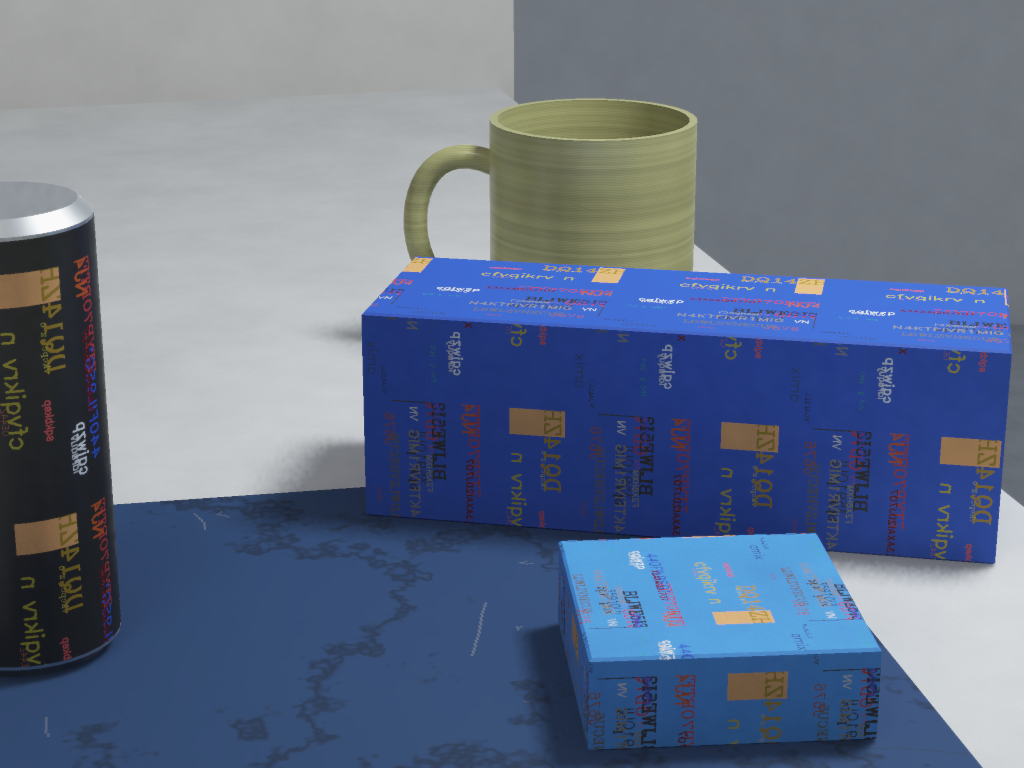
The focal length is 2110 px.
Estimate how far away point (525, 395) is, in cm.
69.1
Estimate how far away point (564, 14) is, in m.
3.39
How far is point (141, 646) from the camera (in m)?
0.62
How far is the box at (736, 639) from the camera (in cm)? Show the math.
Real span ~ 8.9 cm
Edges: (564, 646), (871, 634)
Apparent span = sqrt((871 - 564)**2 + (646 - 634)**2) = 307 px
Depth = focal length * real span / apparent span = 2110 * 8.9 / 307 = 61.2 cm
